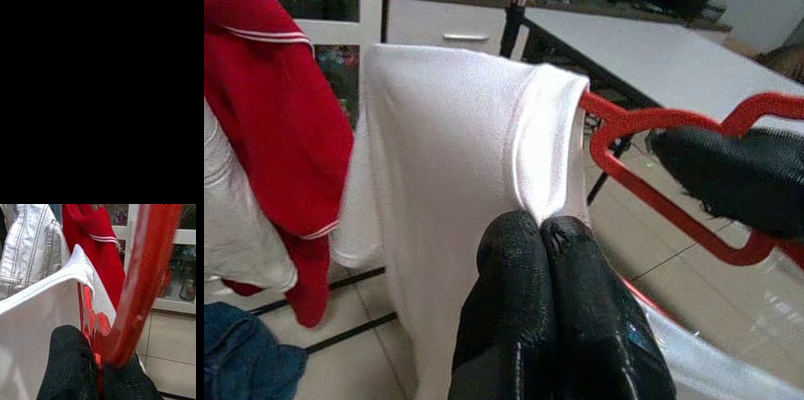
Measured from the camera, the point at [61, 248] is 50.2 centimetres away.
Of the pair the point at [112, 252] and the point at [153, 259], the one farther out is the point at [112, 252].
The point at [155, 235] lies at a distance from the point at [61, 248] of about 45.4 centimetres.
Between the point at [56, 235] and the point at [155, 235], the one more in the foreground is the point at [155, 235].
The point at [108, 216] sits 45.2 centimetres from the camera.
